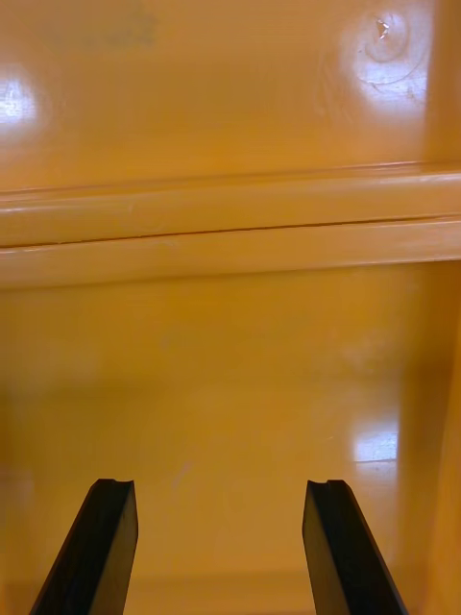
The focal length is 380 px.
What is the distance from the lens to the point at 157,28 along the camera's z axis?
6.63 inches

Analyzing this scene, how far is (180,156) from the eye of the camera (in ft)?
0.604

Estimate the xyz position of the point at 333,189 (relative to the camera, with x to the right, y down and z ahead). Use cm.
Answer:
(3.8, -4.0, 12.8)

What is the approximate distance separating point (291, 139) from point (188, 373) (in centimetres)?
13.5

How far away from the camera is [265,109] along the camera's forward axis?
0.178 metres

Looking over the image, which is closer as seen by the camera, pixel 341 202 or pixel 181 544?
pixel 341 202

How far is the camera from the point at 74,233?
0.132 m

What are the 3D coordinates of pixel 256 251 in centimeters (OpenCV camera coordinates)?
(1.2, -2.0, 13.4)

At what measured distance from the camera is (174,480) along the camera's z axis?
242 millimetres

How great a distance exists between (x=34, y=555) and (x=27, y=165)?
0.257m

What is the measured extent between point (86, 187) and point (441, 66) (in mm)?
177

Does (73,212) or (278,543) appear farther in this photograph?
(278,543)

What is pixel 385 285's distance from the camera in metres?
0.204

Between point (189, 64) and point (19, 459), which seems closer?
point (189, 64)

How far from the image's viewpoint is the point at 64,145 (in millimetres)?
183

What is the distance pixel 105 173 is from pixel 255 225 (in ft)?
0.317

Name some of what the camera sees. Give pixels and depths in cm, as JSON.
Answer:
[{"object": "yellow bin", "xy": [231, 385], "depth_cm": 22.1}]

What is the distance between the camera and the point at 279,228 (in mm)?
132
